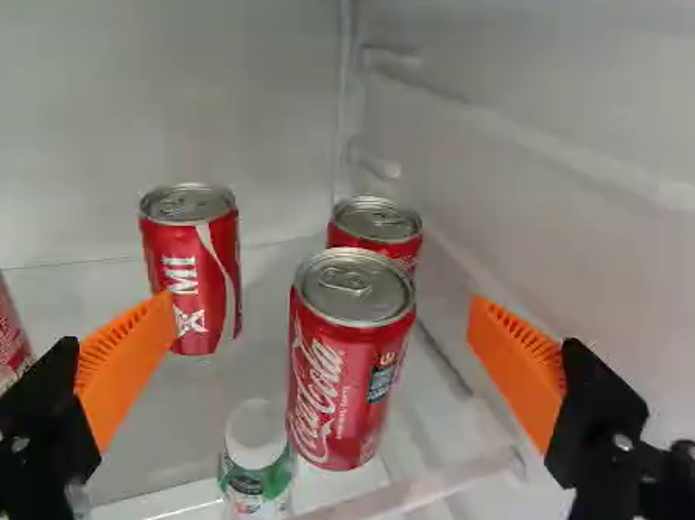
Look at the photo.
the red can at (352,361) grip opening (centimetres): 5.0
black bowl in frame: 0
pixel of the small white-capped bottle: (259,461)
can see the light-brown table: 0
